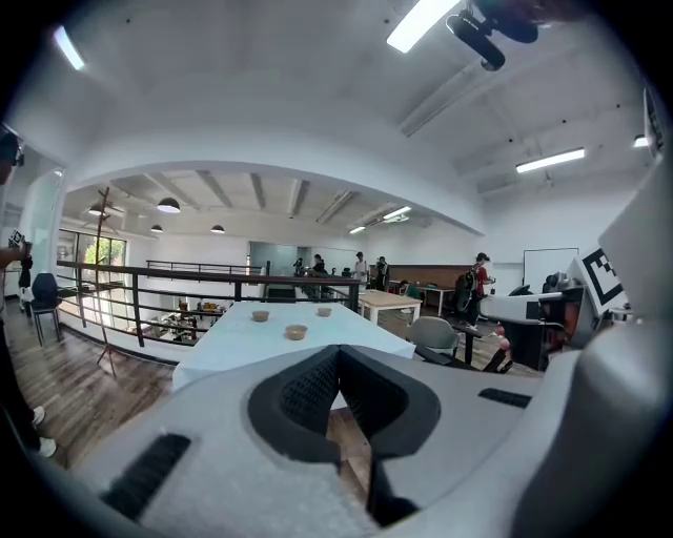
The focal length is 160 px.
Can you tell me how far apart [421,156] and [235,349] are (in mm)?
3395

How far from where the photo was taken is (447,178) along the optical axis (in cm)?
247.1

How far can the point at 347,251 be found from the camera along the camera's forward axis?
6.725 m

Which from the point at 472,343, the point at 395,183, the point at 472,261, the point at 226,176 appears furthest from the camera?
the point at 226,176

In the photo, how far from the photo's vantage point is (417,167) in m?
2.181

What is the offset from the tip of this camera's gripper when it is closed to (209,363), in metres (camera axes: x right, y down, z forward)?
(-0.474, 0.299, 0.333)

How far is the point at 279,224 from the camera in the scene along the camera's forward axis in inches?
241.26

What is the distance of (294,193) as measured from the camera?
4779 mm

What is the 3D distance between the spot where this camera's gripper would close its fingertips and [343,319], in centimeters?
104.2

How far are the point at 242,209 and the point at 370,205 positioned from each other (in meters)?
4.943

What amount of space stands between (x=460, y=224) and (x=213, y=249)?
25.306 feet

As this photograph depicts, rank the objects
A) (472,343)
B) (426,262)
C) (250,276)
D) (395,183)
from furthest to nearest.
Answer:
1. (426,262)
2. (395,183)
3. (250,276)
4. (472,343)

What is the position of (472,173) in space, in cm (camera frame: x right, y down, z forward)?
(310.5, -214.6, 264.7)

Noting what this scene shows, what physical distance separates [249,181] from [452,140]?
16.692 ft

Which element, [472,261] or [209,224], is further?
[209,224]

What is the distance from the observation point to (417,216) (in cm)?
475.6

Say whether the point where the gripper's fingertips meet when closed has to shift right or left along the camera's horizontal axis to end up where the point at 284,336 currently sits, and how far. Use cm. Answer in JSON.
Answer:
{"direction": "left", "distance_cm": 27.5}

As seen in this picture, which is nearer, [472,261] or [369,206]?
[472,261]

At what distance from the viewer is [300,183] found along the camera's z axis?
4.211 m

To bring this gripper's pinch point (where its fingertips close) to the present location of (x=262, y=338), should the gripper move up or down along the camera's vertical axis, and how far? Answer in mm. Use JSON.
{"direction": "down", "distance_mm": 298}

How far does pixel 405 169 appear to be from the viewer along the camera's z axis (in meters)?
2.078

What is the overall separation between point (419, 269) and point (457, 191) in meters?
3.037

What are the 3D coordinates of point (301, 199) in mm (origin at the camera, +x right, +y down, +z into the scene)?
(-1269, -2501, 5448)

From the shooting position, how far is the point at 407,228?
574.0 cm

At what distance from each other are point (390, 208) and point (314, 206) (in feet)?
9.489

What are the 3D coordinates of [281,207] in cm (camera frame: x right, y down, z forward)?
(-224.8, -247.6, 610.3)

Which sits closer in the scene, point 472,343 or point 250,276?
point 472,343
